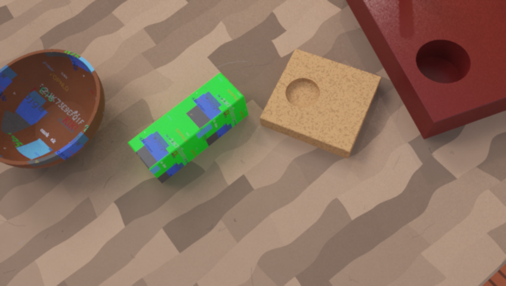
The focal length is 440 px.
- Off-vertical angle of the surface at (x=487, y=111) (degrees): 0°
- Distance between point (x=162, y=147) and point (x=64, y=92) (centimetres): 12.7 cm
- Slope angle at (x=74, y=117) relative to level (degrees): 0°
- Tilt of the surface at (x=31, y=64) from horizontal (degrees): 79°
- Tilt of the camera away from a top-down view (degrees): 24°
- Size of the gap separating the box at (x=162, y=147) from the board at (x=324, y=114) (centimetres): 1.4 cm
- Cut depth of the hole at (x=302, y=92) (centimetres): 0.6 cm
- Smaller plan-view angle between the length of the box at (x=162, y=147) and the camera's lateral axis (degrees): 40°
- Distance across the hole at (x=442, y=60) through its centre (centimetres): 4.0 cm
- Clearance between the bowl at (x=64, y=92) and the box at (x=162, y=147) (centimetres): 3.1 cm
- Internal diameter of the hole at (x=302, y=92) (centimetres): 2.8 cm
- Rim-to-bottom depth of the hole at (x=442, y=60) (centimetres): 2.4 cm
